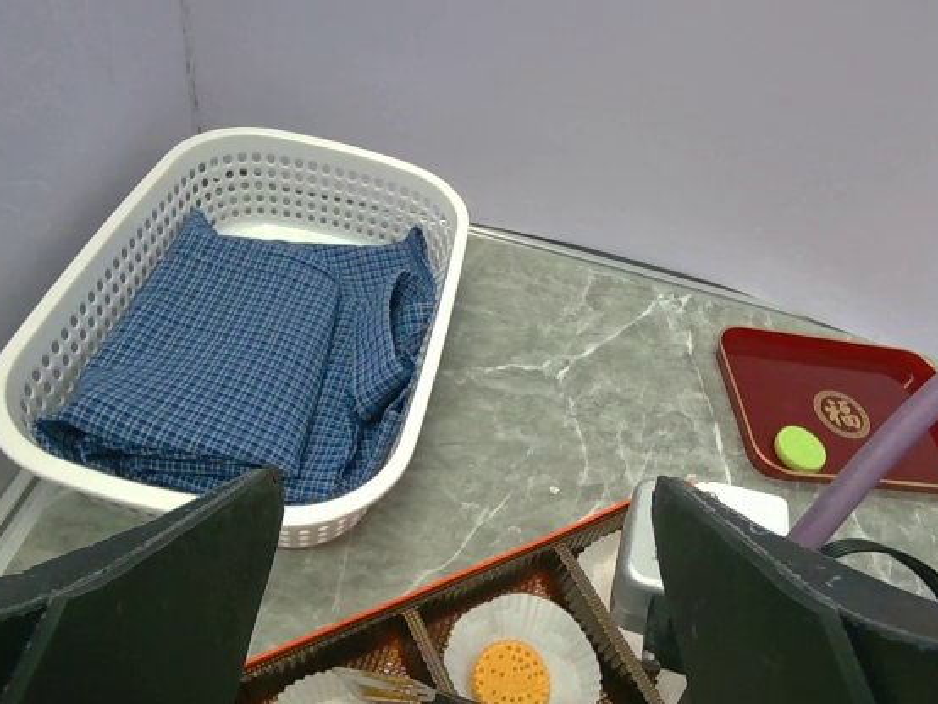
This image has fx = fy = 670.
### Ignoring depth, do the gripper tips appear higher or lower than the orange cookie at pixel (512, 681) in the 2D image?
The gripper tips are higher in the 2D image.

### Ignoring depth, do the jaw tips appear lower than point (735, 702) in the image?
No.

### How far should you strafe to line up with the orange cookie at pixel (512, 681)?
Seen from the wrist camera, the orange cookie at pixel (512, 681) is offset from the fingertips by 1.7 cm right.

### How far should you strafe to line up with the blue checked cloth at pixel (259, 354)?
Seen from the wrist camera, the blue checked cloth is offset from the fingertips by 15.7 cm left.

